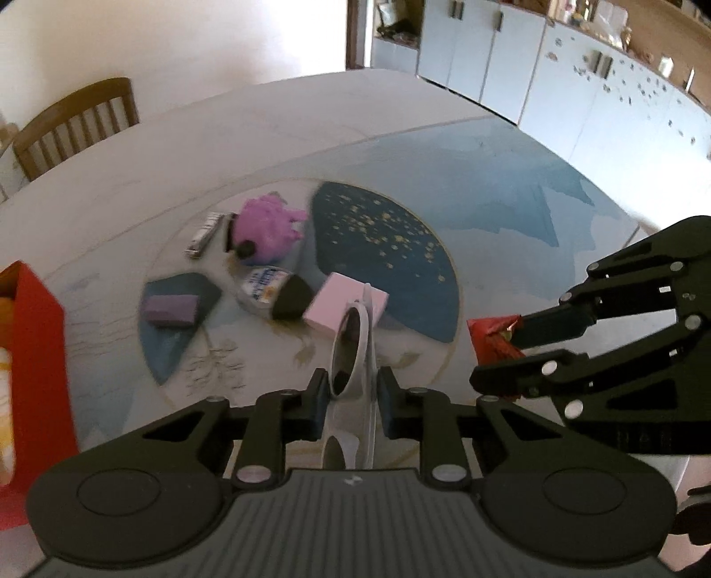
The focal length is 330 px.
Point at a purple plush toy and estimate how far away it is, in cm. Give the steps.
Location: (262, 233)
Edges: (239, 214), (291, 248)
Span in the image = sqrt((291 - 239)^2 + (248 - 214)^2) = 62 px
Actual span: about 4.3 cm
Distance = focal length * actual span / span in the image = 330 * 4.3 / 62 = 22.9 cm
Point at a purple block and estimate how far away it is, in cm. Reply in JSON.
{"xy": [161, 310], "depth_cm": 20.4}
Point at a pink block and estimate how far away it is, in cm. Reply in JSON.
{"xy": [324, 314], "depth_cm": 21.0}
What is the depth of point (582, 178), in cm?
36.7
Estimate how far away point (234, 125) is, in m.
0.39
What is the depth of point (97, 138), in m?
0.76
